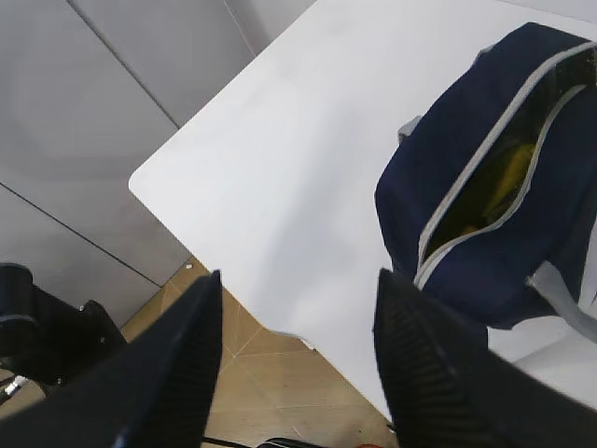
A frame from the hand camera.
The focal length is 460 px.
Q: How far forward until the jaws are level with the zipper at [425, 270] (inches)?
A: 6.7
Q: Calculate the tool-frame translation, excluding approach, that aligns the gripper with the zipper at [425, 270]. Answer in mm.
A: 93 to the right; 99 down
